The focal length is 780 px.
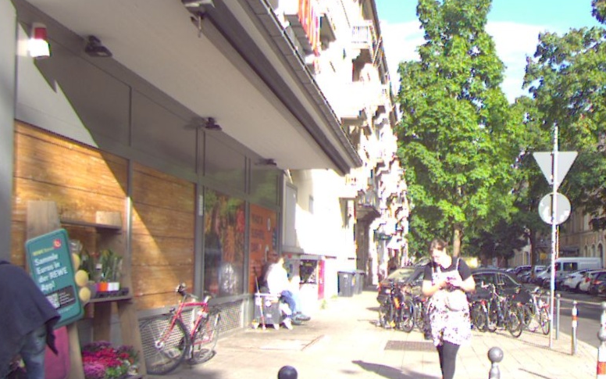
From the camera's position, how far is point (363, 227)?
4136cm

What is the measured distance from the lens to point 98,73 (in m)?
8.52

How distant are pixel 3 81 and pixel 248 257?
9093 millimetres

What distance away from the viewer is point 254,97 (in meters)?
11.0

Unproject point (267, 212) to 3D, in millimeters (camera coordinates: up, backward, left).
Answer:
(-510, -17056, 749)

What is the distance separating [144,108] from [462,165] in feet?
76.2

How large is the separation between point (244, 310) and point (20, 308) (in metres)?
9.69

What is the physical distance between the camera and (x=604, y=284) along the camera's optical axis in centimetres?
3761

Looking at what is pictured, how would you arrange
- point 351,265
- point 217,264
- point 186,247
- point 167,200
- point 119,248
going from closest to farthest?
point 119,248 < point 167,200 < point 186,247 < point 217,264 < point 351,265

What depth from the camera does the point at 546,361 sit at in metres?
11.5

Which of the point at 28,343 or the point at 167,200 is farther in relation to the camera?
the point at 167,200

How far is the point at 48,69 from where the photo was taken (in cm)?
739

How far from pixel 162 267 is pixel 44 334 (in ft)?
16.1

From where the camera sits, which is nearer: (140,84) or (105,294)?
(105,294)

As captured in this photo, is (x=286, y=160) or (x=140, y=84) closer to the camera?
(x=140, y=84)

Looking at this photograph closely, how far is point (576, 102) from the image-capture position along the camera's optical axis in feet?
130

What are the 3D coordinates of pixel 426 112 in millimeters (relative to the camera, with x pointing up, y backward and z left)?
(2853, -29934, -4791)

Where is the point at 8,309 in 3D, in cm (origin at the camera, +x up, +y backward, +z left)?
(-78, -534, 198)

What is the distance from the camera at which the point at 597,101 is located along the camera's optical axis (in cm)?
3678

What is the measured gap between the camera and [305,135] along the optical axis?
499 inches

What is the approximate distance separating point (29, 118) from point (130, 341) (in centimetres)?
245

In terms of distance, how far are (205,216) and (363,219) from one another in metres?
29.3

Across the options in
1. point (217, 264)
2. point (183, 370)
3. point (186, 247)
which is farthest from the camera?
point (217, 264)
